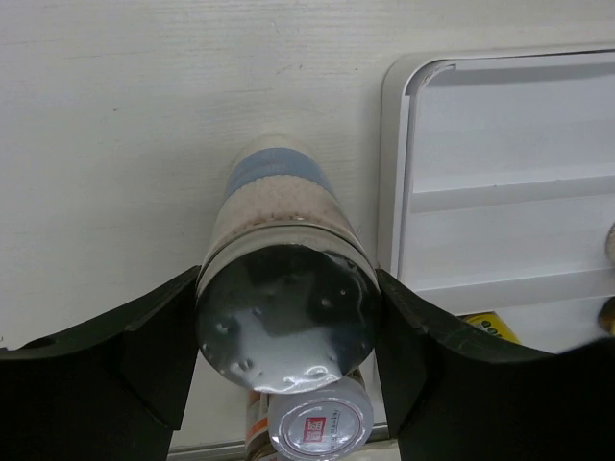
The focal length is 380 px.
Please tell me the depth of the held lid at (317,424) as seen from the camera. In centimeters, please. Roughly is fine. About 21cm
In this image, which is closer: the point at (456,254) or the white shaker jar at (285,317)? The white shaker jar at (285,317)
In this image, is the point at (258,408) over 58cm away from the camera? No
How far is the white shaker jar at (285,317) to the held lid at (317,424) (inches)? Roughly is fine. About 5in
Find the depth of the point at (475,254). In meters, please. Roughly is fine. About 0.28m
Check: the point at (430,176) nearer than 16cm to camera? No
